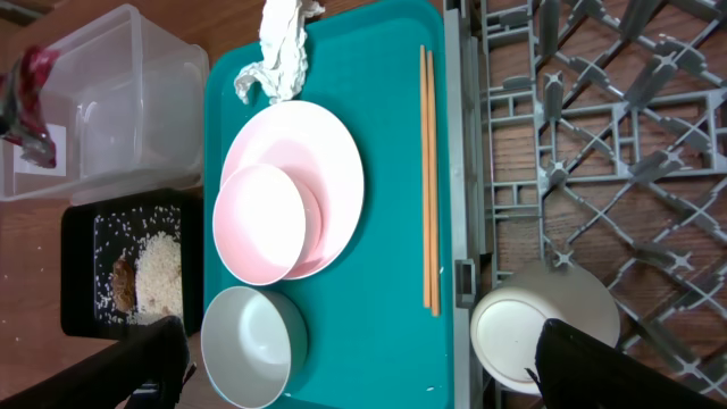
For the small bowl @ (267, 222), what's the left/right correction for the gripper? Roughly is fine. From here, 4 in to the left.
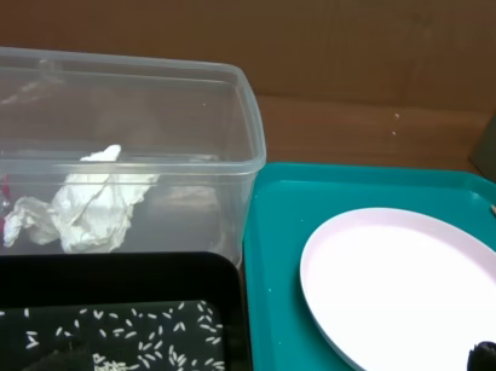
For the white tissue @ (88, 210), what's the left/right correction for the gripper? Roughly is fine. From here, 5 in to the left.
